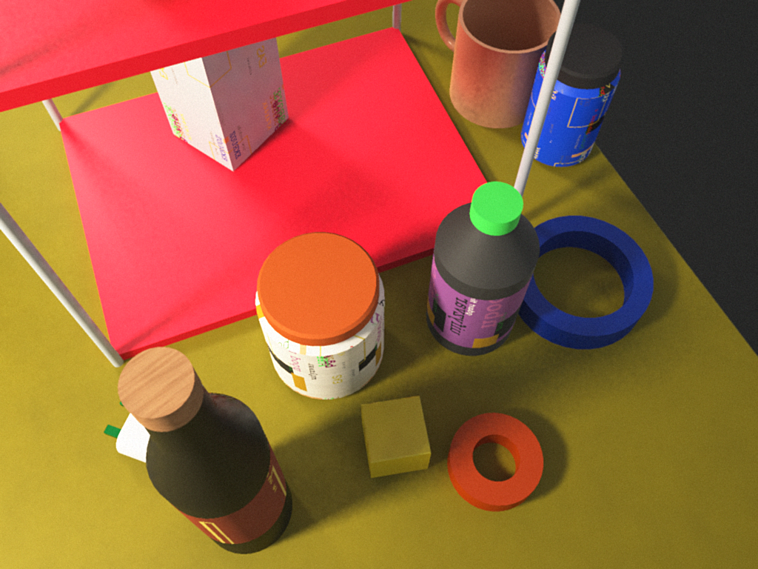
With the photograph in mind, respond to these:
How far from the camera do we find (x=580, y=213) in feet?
1.986

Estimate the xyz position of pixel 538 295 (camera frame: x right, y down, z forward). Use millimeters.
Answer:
(119, 8, 540)

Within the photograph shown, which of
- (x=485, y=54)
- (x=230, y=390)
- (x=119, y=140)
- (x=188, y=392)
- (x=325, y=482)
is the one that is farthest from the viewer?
(x=119, y=140)

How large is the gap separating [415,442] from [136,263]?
26.4 centimetres

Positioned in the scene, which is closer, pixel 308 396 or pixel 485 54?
pixel 308 396

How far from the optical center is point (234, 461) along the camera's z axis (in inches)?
13.59

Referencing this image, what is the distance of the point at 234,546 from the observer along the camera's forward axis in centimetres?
44.8

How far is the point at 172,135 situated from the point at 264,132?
8.3 cm

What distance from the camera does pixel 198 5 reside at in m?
0.338

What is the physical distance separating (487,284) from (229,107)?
0.828 feet

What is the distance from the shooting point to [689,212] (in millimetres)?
1725

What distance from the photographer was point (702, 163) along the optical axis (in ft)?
5.892

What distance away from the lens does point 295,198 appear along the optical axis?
600 mm

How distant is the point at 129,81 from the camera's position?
0.677 metres

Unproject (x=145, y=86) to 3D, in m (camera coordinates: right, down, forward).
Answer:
(-0.217, -0.184, 0.674)

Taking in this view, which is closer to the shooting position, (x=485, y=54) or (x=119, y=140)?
(x=485, y=54)

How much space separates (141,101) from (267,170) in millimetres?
142
